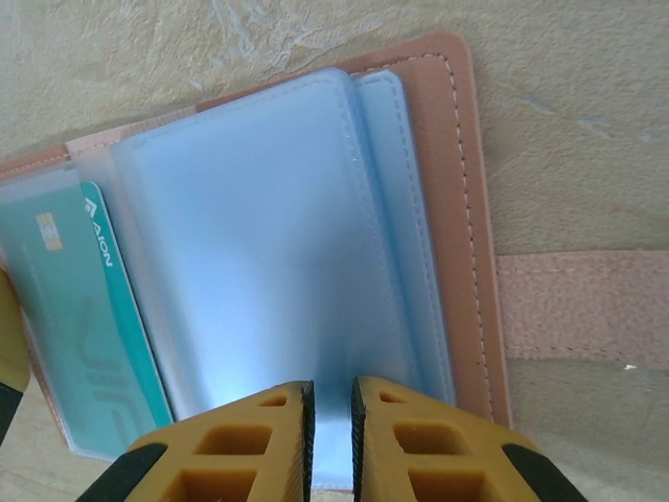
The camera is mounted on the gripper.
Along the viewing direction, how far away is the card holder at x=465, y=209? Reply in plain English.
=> From the lens, the card holder at x=465, y=209 is about 78mm away.
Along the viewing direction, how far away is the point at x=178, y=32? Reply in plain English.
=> From the lens, the point at x=178, y=32 is about 92mm away.
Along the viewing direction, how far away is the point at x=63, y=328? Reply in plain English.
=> From the lens, the point at x=63, y=328 is about 128mm away.
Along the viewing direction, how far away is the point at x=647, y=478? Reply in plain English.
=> From the lens, the point at x=647, y=478 is about 81mm away.
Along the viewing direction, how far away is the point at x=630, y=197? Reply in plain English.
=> From the lens, the point at x=630, y=197 is about 69mm away.
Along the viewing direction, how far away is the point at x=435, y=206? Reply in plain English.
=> From the lens, the point at x=435, y=206 is about 81mm away.
